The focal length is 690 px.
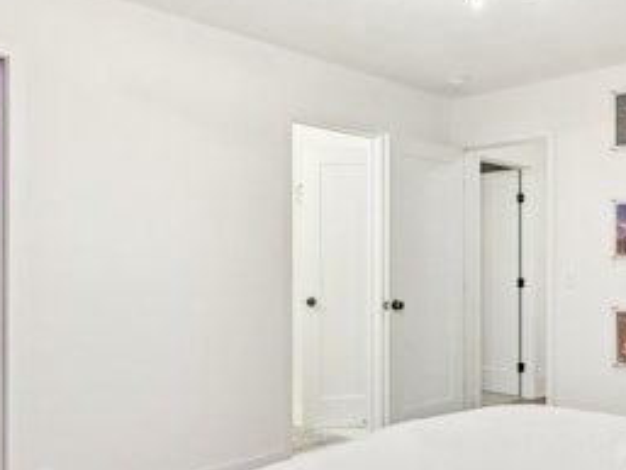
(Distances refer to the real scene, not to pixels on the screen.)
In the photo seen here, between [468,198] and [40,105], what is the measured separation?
296 centimetres

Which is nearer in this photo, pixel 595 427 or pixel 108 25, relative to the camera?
pixel 595 427

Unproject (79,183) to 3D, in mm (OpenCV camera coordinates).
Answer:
(-1050, -230, 3672)

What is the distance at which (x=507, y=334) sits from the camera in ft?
21.8

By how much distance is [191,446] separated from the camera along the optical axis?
3.94 metres

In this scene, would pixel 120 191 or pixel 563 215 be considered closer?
pixel 120 191

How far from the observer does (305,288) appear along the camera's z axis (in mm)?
5810

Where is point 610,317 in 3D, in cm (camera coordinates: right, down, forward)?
(193, 54, 418)

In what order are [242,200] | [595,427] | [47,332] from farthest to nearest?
1. [242,200]
2. [47,332]
3. [595,427]

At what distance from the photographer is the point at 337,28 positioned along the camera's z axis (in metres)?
3.94

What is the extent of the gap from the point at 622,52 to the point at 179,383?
3.19 meters

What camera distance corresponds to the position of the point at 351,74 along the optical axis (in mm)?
4729

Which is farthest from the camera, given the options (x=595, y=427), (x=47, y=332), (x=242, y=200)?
(x=242, y=200)

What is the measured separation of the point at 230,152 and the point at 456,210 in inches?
74.3

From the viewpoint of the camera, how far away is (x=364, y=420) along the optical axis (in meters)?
5.52

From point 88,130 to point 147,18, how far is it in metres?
0.68

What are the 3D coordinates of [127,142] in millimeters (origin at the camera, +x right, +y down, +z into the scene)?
(-868, -451, 3820)

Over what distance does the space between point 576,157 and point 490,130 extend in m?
0.79

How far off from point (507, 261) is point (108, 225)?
163 inches

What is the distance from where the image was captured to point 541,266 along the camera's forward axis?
649 cm

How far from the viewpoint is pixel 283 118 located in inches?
173

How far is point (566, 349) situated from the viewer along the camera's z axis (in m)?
4.41

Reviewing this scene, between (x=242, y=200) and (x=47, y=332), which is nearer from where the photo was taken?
(x=47, y=332)
